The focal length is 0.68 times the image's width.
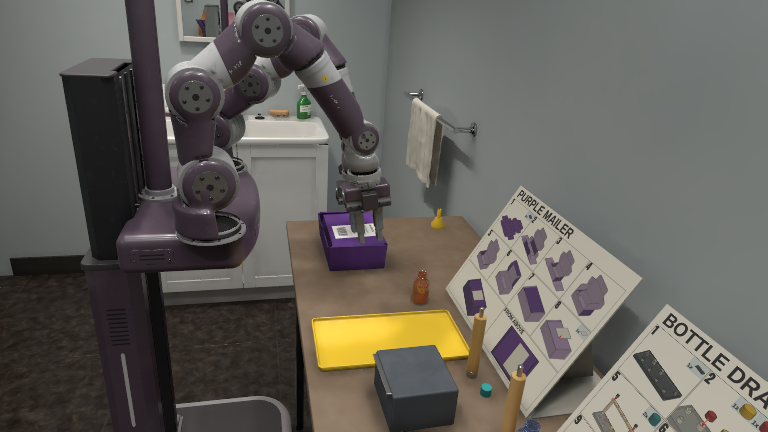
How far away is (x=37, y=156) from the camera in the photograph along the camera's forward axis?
248.8 cm

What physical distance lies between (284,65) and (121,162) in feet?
1.255

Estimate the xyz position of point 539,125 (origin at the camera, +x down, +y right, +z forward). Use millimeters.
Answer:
(-214, 368, 1246)

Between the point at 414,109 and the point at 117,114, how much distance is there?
3.830 feet

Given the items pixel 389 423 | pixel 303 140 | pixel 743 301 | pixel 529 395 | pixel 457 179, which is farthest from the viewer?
pixel 303 140

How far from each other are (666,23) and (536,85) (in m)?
0.413

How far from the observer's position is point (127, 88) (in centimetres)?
105.5

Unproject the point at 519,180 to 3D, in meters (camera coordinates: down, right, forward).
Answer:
(-0.091, 0.347, 1.350)

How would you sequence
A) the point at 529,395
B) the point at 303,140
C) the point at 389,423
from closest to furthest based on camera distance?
the point at 389,423 → the point at 529,395 → the point at 303,140

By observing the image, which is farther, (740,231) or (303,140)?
(303,140)

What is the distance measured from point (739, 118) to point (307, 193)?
188.1 centimetres

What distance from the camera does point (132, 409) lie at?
4.007 ft

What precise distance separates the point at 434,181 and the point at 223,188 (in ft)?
3.325

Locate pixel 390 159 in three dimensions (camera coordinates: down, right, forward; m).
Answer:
(-0.287, 0.033, 2.675)

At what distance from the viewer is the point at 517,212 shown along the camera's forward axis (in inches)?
45.62

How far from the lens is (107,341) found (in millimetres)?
1139

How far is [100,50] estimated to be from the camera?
2.371 m

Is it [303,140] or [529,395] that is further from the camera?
[303,140]

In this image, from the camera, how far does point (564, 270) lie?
0.964m

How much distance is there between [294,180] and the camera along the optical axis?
93.39 inches

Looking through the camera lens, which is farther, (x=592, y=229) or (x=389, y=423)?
(x=592, y=229)

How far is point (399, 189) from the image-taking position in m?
2.519

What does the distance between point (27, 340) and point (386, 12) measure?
7.141 feet
